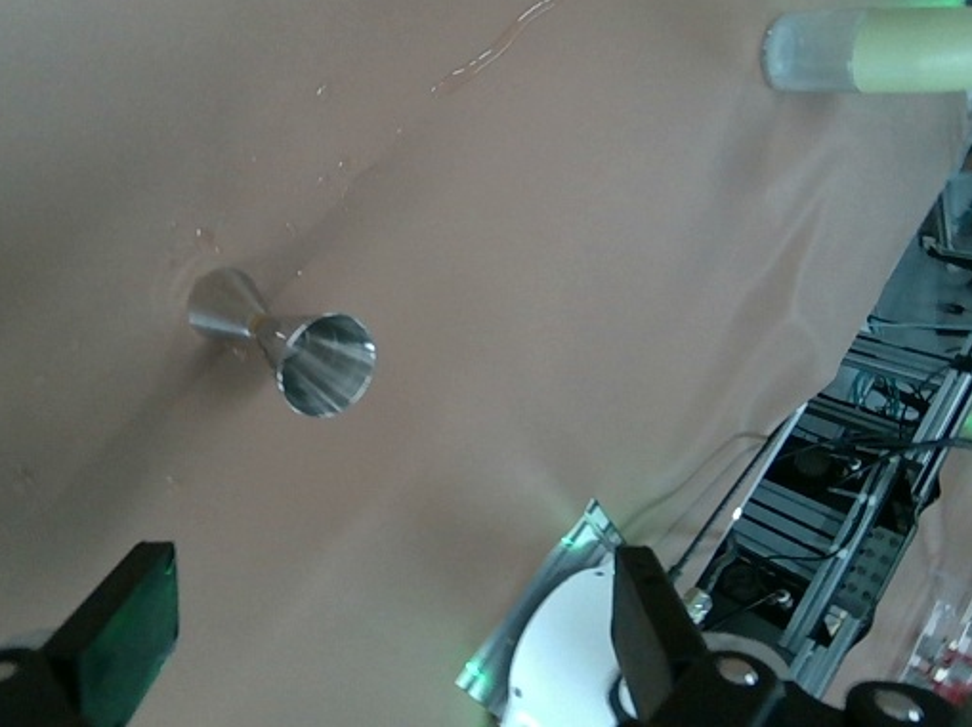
Looking at the image, is the jigger situated on the gripper's left or right? Answer in a sentence.
Measured against the claw, the jigger lies left.
tcp to the jigger along the approach axis, how far
Give it in mm. Answer in a sentence.
To be level with the jigger, the gripper must still advance 177 mm.
I'm the arm. In my wrist camera, how far is the jigger above or below where I'm pointing? Give it in mm. Answer in a sentence.
The vertical component of the jigger's offset from the gripper axis, in the wrist image, is 12 mm up.
